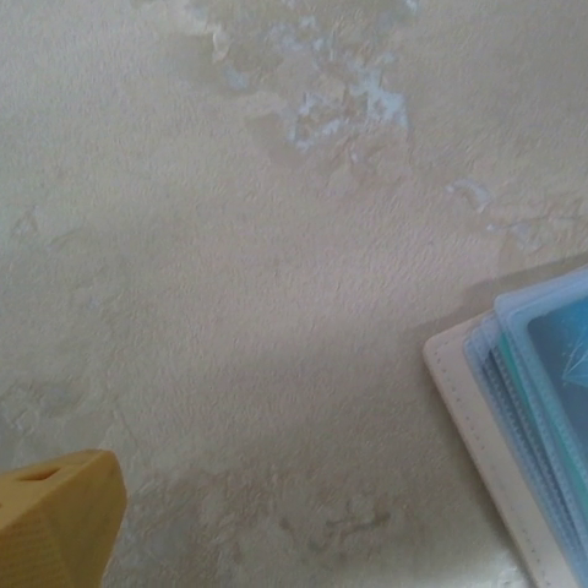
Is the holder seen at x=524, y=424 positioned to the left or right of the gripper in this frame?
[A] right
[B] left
A
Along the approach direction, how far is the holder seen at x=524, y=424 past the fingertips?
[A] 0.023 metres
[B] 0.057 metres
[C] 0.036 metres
C
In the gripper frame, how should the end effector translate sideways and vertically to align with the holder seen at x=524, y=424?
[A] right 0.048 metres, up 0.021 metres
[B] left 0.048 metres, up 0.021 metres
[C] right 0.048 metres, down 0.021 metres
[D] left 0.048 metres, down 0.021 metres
C
